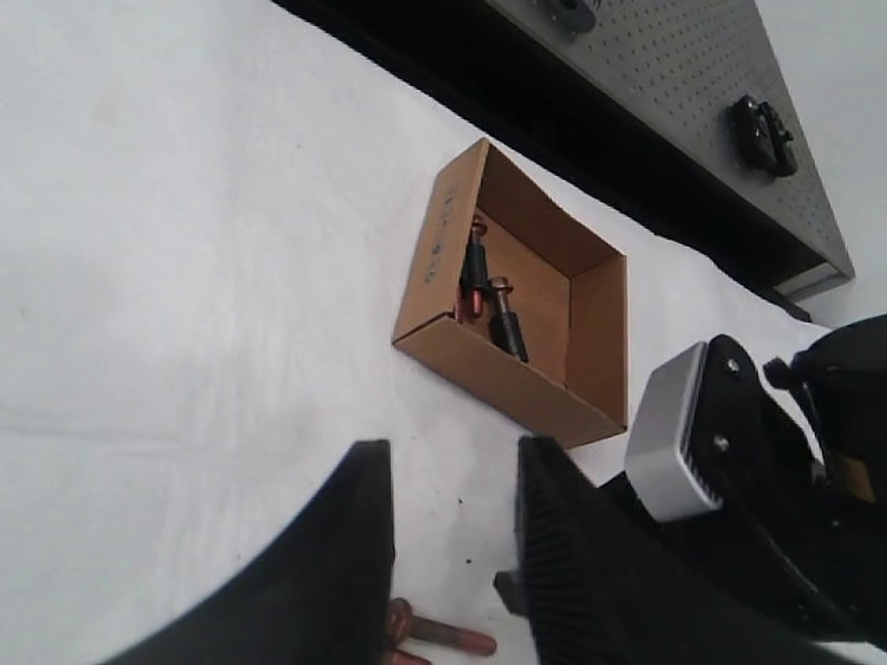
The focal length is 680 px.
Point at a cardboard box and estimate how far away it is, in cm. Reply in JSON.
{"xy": [568, 394], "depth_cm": 39.6}
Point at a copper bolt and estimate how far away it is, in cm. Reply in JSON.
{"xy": [402, 624], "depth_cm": 30.6}
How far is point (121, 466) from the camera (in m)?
0.270
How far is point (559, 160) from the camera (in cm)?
63.5
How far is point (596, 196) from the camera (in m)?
0.646
